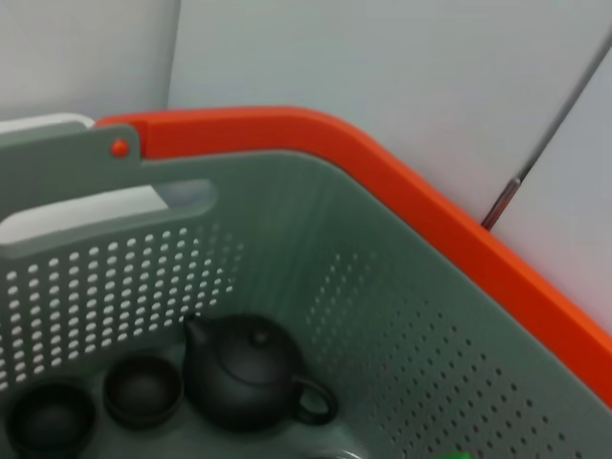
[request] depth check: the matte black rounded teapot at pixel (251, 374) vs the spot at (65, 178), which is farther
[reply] The matte black rounded teapot at pixel (251, 374) is further.
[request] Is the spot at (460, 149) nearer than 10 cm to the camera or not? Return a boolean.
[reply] False
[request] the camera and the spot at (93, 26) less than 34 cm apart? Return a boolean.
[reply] False
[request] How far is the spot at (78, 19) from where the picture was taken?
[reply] Estimated at 53.5 cm.
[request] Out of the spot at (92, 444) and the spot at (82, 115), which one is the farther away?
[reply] The farther one is the spot at (82, 115).
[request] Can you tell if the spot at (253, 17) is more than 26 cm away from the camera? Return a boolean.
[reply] True
